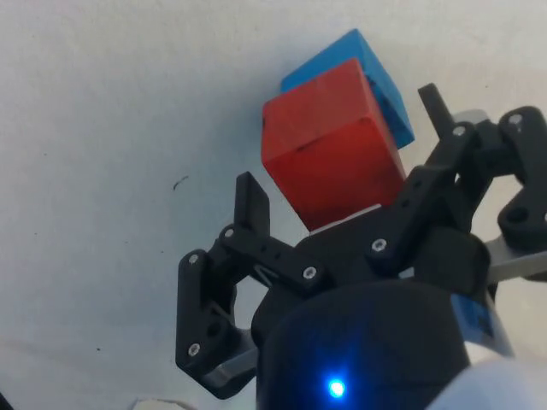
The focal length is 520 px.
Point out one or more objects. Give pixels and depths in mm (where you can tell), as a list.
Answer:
- red cube (333,145)
- blue cube (380,77): 266 mm

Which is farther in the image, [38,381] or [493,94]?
[38,381]

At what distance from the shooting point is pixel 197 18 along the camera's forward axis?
275 millimetres

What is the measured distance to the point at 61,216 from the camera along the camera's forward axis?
1.207 feet

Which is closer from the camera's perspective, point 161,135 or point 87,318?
point 161,135

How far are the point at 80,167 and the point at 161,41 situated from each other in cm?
10.7

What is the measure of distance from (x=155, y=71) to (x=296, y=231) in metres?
0.15

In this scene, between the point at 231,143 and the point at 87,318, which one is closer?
the point at 231,143

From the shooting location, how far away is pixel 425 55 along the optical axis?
0.945 feet

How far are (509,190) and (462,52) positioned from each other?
0.11 meters

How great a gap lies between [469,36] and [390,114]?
0.07 metres

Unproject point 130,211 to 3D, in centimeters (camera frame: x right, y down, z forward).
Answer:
(-10.1, -0.2, 36.5)

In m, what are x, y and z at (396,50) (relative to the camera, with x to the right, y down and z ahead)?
(0.066, -0.089, 0.286)

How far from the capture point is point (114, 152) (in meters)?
0.33

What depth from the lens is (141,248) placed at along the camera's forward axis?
1.273 ft

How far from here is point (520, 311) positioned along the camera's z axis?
0.43 meters

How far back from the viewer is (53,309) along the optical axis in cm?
43.6

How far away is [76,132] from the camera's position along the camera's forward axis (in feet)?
1.06
